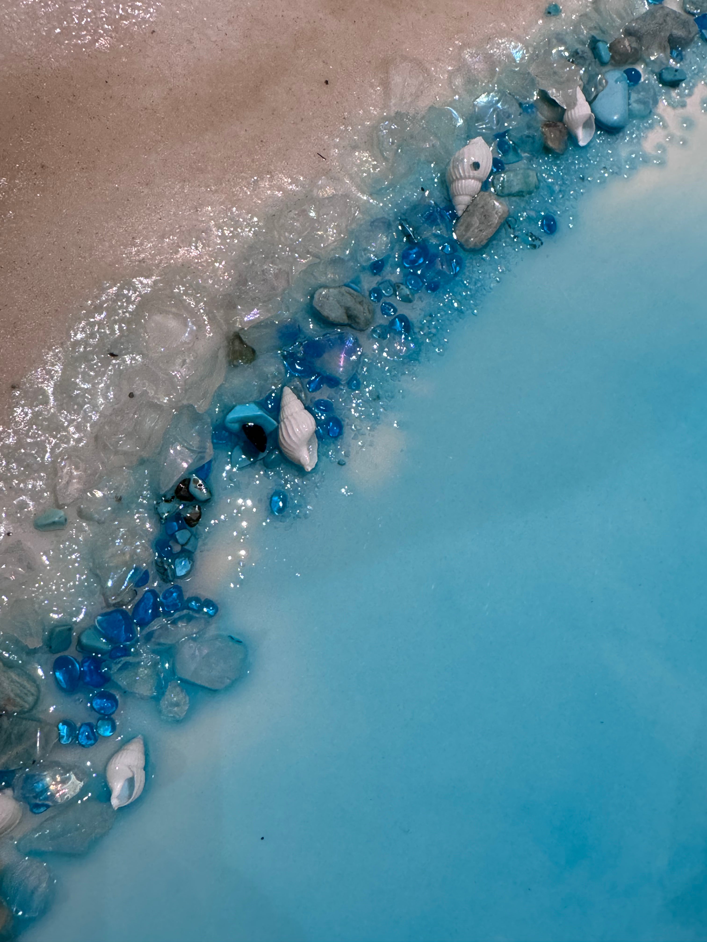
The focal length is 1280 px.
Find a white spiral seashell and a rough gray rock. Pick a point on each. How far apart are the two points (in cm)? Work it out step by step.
White spiral seashell: at (297, 431), depth ≈ 25.8 cm
Rough gray rock: at (344, 307), depth ≈ 26.5 cm
Difference in the image plane ≈ 2.8 cm
Depth difference = 26.5 - 25.8 = 0.7 cm
Total distance = √(difference in the image plane² + depth difference²) = √(2.8² + 0.7²) = 2.9 cm
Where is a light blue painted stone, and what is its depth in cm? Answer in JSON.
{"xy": [613, 102], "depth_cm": 27.6}
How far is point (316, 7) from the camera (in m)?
0.270
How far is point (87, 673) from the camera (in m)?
0.256
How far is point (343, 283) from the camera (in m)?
0.269
